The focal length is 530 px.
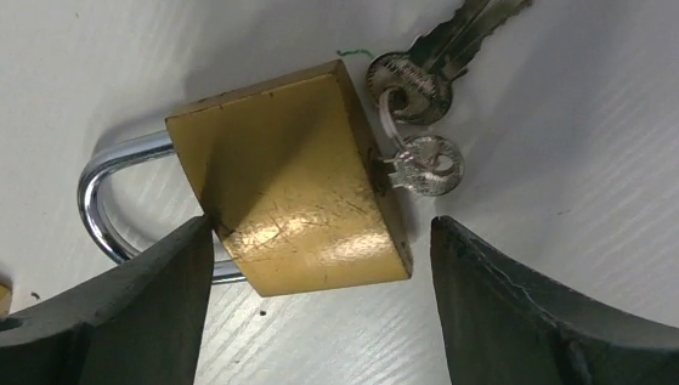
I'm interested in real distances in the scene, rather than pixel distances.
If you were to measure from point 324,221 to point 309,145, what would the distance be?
23mm

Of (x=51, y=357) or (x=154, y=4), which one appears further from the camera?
(x=154, y=4)

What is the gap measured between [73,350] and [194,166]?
0.079 metres

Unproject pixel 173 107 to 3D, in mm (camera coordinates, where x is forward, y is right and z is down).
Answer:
(150, -48, -25)

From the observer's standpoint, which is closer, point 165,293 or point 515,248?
point 165,293

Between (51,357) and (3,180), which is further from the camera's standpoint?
(3,180)

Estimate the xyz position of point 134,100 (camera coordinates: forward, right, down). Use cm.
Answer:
(15.1, -6.0, -2.7)

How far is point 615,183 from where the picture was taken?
14.2 cm

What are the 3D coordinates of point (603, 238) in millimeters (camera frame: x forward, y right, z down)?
(152, 75, 13)

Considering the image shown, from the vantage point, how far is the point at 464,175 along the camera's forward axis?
0.147 m

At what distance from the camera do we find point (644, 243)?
0.150m

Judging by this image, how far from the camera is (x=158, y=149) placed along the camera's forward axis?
15.7 centimetres

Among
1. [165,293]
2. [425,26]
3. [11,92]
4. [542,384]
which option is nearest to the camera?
[542,384]

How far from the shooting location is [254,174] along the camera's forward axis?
0.452 ft

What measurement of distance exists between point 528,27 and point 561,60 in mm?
12

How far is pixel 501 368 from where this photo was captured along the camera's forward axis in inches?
3.56

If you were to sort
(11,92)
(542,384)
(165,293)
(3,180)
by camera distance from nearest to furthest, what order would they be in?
(542,384) < (165,293) < (11,92) < (3,180)

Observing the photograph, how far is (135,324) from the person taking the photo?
0.086 meters

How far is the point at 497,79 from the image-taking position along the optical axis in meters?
0.131

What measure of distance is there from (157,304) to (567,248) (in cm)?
11.6

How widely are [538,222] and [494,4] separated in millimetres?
65

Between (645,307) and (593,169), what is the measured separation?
54 millimetres

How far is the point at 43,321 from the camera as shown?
2.97 inches
